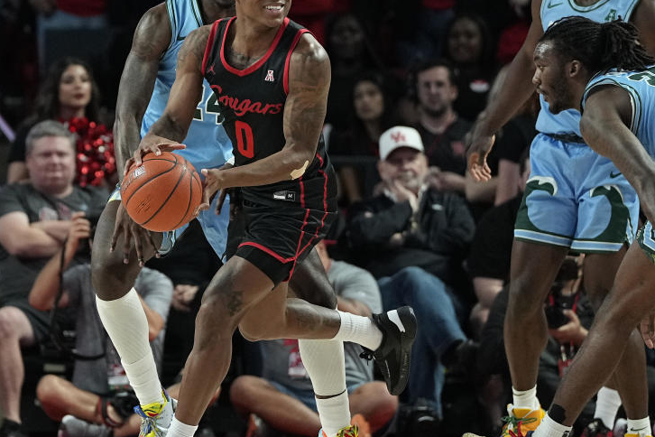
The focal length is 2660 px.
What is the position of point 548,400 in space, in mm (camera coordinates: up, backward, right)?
(-965, -14113, 1176)

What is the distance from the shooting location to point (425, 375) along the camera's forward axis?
47.8ft

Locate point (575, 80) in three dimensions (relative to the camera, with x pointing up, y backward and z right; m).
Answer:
(0.47, -9.13, 0.85)

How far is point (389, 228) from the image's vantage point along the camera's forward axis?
15.4m

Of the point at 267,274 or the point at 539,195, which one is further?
the point at 539,195

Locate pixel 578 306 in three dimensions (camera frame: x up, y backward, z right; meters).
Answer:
(-0.47, -14.32, 1.35)

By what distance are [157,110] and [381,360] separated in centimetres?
140

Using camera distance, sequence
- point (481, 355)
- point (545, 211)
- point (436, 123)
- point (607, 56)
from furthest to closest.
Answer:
1. point (436, 123)
2. point (481, 355)
3. point (545, 211)
4. point (607, 56)

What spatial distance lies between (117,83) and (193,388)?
10455 mm

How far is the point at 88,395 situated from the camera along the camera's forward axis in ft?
46.1

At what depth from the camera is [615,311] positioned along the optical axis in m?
8.90

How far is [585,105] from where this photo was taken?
875cm

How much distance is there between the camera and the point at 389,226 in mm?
15412

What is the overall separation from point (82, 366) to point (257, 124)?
205 inches

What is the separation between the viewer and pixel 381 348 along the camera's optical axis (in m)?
10.7

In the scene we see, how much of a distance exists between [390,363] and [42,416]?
173 inches

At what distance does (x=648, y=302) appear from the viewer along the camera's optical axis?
8867mm

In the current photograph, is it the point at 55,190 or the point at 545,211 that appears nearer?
the point at 545,211

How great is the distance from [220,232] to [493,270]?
14.0ft

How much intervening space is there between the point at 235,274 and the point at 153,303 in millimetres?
5475

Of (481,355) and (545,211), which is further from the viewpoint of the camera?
(481,355)

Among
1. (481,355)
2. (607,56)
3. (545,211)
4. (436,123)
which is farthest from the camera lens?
(436,123)

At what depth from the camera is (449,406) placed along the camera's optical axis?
584 inches
